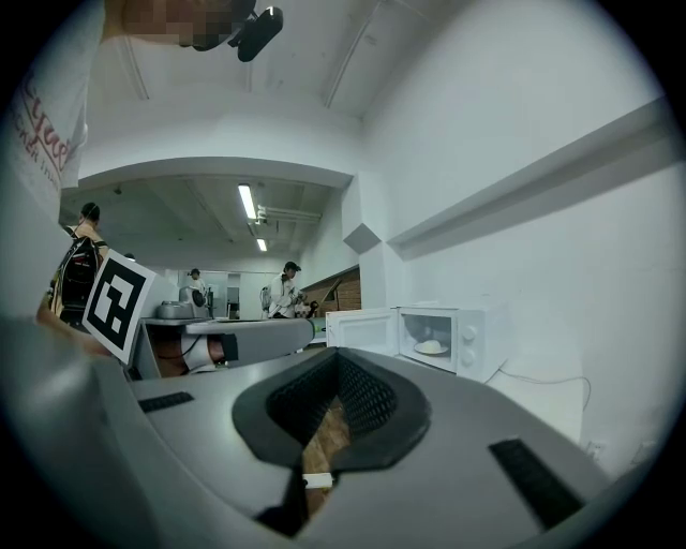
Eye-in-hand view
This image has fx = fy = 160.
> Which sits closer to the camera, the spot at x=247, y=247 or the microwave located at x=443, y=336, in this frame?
microwave located at x=443, y=336
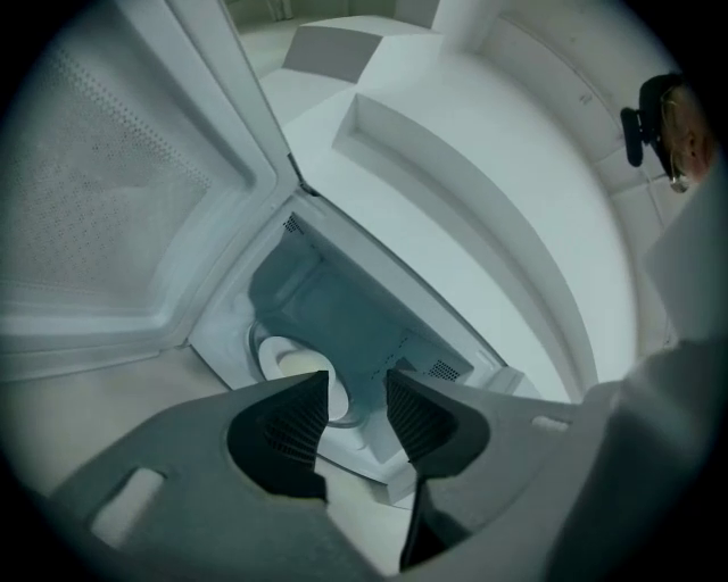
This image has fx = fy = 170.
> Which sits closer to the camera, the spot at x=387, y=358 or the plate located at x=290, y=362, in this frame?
plate located at x=290, y=362
